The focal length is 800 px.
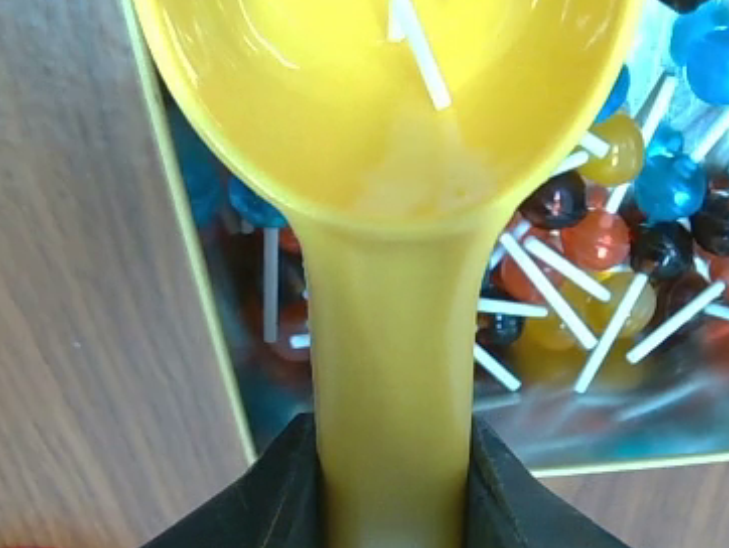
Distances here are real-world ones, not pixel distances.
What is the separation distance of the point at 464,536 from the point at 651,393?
7.3 cm

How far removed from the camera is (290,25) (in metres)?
0.114

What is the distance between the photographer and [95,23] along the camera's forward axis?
0.148m

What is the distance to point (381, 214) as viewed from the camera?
0.327ft

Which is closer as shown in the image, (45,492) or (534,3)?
(534,3)

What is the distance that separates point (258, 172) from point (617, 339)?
108 mm

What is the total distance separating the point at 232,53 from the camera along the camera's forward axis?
0.106m

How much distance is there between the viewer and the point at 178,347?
0.192 m

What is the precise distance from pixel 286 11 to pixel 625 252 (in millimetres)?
87

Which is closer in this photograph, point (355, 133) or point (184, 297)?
point (355, 133)

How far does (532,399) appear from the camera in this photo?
0.174 m

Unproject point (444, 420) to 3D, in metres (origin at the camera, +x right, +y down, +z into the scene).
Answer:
(0.011, 0.021, 0.111)

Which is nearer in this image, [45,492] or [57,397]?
[57,397]

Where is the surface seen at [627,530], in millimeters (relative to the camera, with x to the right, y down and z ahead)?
(83, 81, 242)

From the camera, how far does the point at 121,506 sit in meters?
0.225

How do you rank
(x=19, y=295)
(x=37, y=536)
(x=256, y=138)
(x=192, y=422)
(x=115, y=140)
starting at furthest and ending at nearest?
(x=37, y=536)
(x=192, y=422)
(x=19, y=295)
(x=115, y=140)
(x=256, y=138)

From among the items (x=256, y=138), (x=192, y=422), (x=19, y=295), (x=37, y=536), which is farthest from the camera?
(x=37, y=536)

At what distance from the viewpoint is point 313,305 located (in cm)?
10.8

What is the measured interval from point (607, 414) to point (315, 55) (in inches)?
4.04

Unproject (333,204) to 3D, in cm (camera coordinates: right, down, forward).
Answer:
(-0.4, -0.8, 9.9)

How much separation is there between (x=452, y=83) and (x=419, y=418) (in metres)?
0.049

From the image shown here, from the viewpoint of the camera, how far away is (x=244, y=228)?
0.561 ft

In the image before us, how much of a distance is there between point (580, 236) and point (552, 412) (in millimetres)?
40
